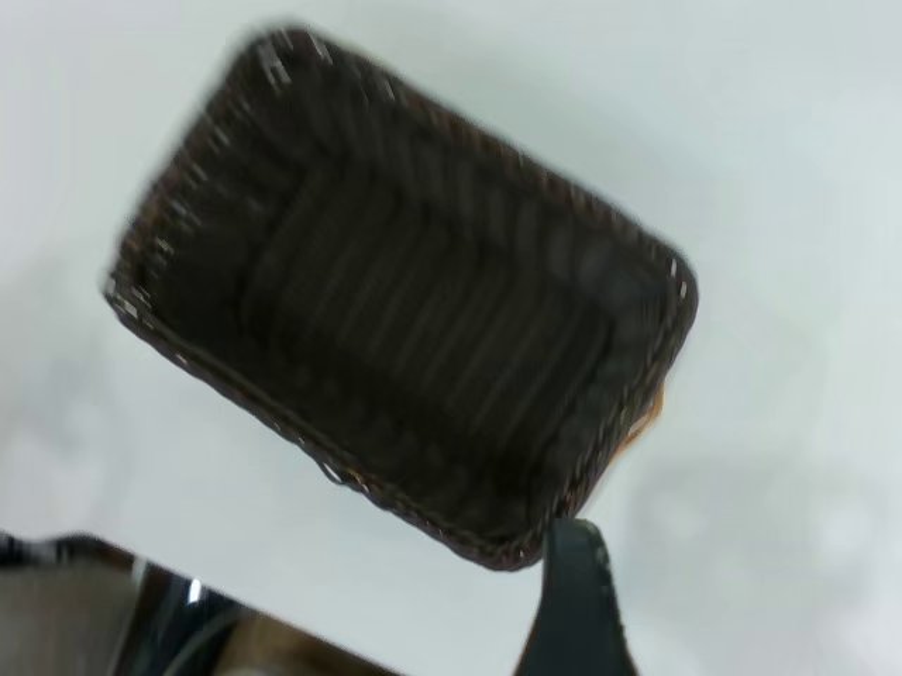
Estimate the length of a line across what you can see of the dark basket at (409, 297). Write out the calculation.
True size ≈ 29.8 cm
Opposite edges: (172, 158), (626, 437)
Size in pixels = √((626 - 172)² + (437 - 158)²) = 533 px
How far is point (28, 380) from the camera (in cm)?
65.9
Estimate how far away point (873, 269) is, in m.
0.55
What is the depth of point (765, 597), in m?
0.55
